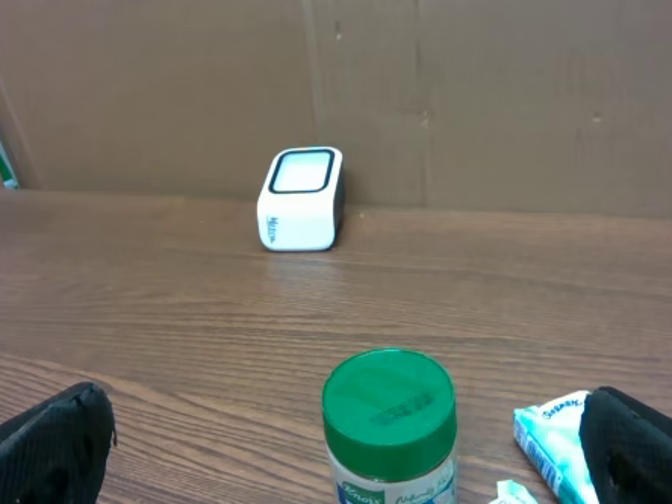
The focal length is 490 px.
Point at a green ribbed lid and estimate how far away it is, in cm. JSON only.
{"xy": [389, 392], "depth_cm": 23.9}
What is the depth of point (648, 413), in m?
0.077
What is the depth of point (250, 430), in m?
0.332
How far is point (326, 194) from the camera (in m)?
0.548
